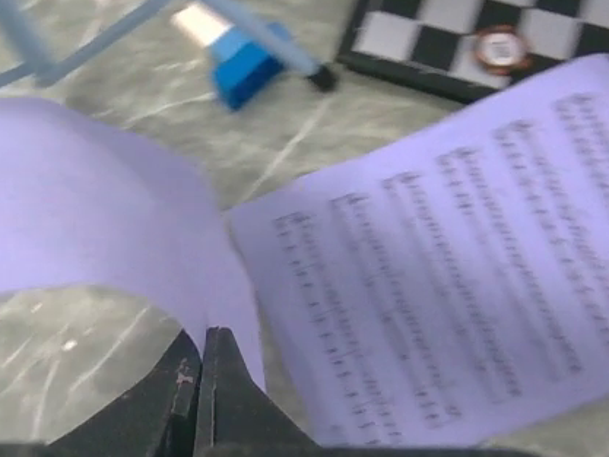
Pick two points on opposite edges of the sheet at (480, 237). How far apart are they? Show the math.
Real size ≈ 20.9 cm
Edge pixels: (434, 127), (555, 415)
Size in the image = √((555 - 434)² + (415 - 127)²) = 312 px
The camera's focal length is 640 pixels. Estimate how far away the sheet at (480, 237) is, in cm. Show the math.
Distance from the camera = focal length × real size / size in the image = 640 × 20.9 / 312 = 42.9 cm
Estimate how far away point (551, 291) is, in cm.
41.8
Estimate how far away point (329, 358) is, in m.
0.420
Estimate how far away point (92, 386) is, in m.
0.432
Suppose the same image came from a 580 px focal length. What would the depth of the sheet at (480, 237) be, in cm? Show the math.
Distance from the camera = focal length × real size / size in the image = 580 × 20.9 / 312 = 38.9 cm
